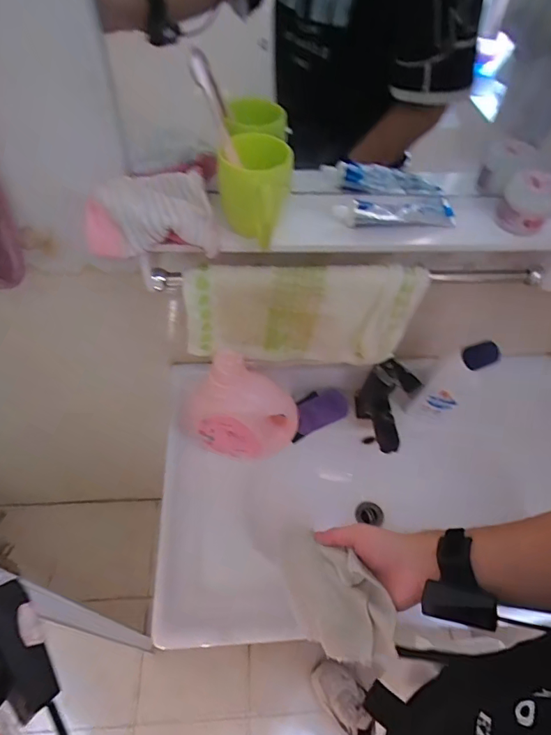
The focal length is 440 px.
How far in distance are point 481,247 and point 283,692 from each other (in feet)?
4.18

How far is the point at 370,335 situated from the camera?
704 millimetres

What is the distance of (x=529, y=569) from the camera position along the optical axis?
44.1 centimetres

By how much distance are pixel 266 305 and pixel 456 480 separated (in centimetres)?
55.1

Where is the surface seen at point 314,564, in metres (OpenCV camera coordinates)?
(0.051, 0.257, 0.571)

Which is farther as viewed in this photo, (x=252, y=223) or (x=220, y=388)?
(x=220, y=388)

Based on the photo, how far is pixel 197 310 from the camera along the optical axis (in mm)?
618

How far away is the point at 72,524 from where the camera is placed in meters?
1.29

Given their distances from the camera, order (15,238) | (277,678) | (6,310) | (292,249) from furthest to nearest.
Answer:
(277,678) → (6,310) → (15,238) → (292,249)

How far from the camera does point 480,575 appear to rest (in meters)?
0.46

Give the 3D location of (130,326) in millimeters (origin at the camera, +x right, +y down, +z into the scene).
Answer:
(-285, -80, 856)

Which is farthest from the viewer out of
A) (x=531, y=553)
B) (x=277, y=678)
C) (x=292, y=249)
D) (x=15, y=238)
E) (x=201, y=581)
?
(x=277, y=678)

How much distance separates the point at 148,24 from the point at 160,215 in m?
0.63

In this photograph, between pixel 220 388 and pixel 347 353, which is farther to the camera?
pixel 347 353

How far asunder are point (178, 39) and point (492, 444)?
3.313 feet

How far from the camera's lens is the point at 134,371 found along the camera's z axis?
3.217 feet

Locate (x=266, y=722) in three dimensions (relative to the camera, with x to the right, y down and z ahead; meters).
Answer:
(-0.024, 0.968, 1.191)

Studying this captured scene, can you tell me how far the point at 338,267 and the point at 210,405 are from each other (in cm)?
29.1

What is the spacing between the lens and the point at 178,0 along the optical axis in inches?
43.54

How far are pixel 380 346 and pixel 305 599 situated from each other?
0.40 m

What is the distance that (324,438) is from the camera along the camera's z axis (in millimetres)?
910

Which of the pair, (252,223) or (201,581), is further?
(201,581)

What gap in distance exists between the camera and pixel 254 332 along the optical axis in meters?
0.66
